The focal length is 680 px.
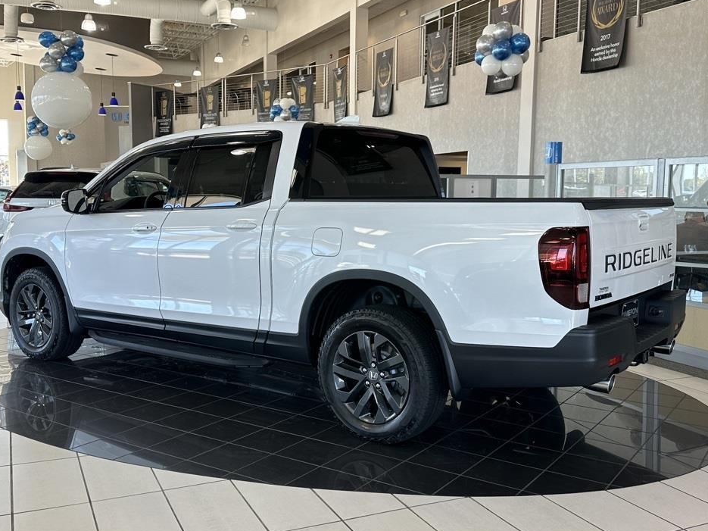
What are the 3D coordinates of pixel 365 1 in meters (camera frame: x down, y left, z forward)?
(-6.19, -0.27, 15.93)

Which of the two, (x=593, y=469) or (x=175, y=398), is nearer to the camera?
(x=593, y=469)

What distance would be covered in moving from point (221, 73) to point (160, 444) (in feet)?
82.8

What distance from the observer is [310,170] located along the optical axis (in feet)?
12.6

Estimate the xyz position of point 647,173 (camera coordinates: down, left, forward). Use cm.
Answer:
(-93, -297, 689)

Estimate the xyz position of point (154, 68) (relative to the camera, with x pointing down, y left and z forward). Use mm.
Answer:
(-7043, 7153, 24186)

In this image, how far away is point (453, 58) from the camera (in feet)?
43.5

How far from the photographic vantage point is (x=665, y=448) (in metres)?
3.58

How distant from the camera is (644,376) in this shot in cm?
505

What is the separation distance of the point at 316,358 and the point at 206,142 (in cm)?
153

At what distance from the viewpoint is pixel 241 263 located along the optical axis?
12.5ft

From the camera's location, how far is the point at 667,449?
140 inches

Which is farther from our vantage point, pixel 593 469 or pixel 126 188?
pixel 126 188

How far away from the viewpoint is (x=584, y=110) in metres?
10.1

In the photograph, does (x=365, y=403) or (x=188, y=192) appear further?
(x=188, y=192)

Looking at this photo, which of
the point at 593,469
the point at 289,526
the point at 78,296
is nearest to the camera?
the point at 289,526

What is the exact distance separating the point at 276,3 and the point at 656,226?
19255 mm

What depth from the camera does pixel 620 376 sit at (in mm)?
5037

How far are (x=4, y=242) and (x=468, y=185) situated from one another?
5733mm

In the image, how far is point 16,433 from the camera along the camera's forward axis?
3651 mm

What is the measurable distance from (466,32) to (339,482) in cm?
1475

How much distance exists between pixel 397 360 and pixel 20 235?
10.8 feet

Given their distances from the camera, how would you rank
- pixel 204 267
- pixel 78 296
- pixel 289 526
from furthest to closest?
pixel 78 296 > pixel 204 267 > pixel 289 526
